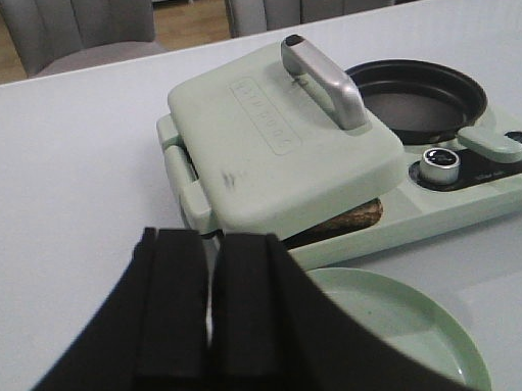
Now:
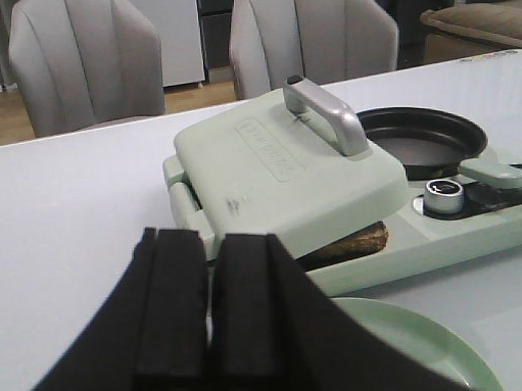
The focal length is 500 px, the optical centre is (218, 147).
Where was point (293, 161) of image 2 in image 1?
[291, 132]
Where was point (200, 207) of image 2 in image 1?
[196, 176]
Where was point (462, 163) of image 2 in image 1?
[460, 132]
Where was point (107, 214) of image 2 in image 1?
[101, 169]
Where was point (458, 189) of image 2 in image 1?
[454, 160]
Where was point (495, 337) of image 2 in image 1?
[480, 306]
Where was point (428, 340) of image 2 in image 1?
[415, 311]
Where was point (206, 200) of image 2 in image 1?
[202, 170]
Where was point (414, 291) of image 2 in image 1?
[404, 257]
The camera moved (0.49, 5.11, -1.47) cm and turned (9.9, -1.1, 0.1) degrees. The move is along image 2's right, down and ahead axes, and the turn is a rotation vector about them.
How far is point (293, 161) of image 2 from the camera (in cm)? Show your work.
In image 1: (291, 132)
Lens distortion: small
With the camera's turn undone = (291, 132) rotated by (-9.9, 1.1, -0.1) degrees = (302, 219)
Parallax in y = 219 − 161 = 58 px
Pixels from centre = 219 − 147 = 72 px
Depth = (focal length × move down − pixels from centre × move ahead) / parallax = (500 × 5.11 − 72 × (-1.47)) / 58 = (2555 − (-105.84)) / 58 = 2660.84 / 58 = 45.9 cm
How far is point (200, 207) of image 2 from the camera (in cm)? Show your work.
In image 1: (196, 176)
Lens distortion: small
With the camera's turn undone = (196, 176) rotated by (-9.9, 1.1, -0.1) degrees = (205, 264)
Parallax in y = 264 − 207 = 57 px
Pixels from centre = 264 − 147 = 117 px
Depth = (focal length × move down − pixels from centre × move ahead) / parallax = (500 × 5.11 − 117 × (-1.47)) / 57 = (2555 − (-171.99)) / 57 = 2726.99 / 57 = 47.8 cm
